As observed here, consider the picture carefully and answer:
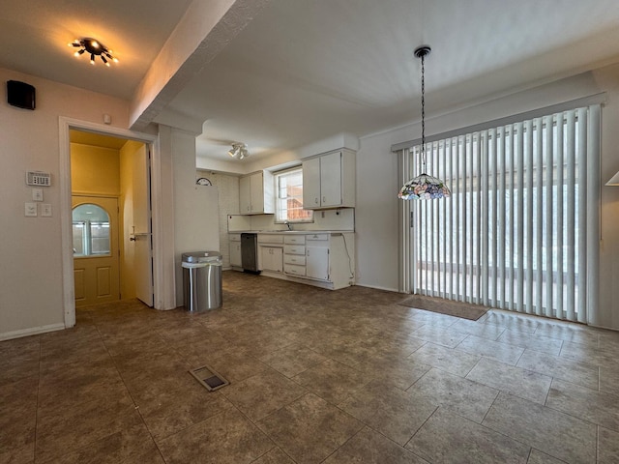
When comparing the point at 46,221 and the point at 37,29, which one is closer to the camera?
the point at 37,29

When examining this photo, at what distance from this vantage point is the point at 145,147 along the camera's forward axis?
3584mm

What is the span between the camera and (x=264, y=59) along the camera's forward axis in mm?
2441

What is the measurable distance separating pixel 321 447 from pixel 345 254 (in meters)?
3.56

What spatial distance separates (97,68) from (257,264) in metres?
4.16

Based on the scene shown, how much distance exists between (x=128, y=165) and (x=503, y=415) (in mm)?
5278

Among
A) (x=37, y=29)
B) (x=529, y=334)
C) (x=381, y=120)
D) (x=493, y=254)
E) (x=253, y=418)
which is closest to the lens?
(x=253, y=418)

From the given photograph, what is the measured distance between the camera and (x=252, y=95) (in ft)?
10.2

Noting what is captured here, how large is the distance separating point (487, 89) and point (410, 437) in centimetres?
347

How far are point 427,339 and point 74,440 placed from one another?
248cm

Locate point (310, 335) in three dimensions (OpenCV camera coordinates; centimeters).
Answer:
(1, 99, 258)

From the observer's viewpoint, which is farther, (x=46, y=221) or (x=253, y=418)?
(x=46, y=221)

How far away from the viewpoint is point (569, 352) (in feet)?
7.12

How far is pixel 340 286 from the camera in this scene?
4.61 meters

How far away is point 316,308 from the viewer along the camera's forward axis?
3.45 meters

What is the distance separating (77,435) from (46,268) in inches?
85.7

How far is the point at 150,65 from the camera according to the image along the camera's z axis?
253 cm

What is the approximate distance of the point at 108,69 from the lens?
2.58 metres

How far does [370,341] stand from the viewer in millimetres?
2426

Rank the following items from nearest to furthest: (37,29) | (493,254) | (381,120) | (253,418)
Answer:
(253,418), (37,29), (493,254), (381,120)

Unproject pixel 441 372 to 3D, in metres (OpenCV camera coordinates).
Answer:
(0.93, 0.99, 1.90)

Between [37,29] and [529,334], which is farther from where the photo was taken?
[529,334]

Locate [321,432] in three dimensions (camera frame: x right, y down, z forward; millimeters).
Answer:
(60, 997, 1351)
